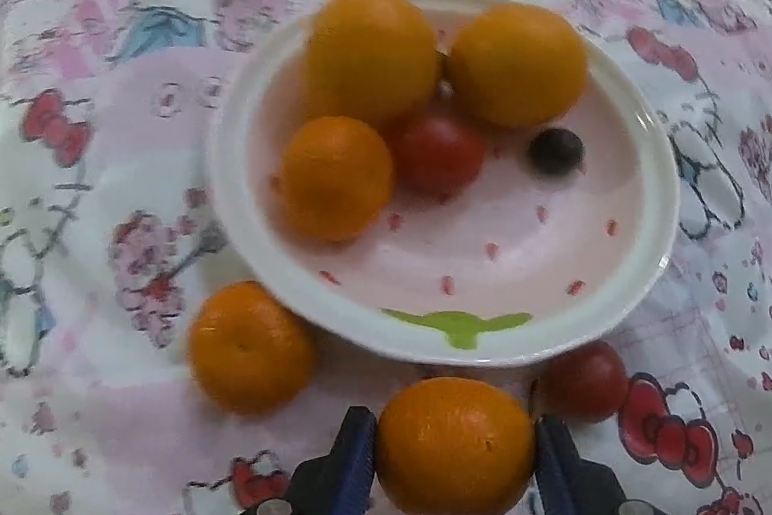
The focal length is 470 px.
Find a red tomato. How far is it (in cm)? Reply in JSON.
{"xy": [439, 151], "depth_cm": 17.1}
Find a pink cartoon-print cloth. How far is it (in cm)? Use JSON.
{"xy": [55, 251], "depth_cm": 13.4}
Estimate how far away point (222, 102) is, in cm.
15.8
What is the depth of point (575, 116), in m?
0.211
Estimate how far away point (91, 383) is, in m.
0.130
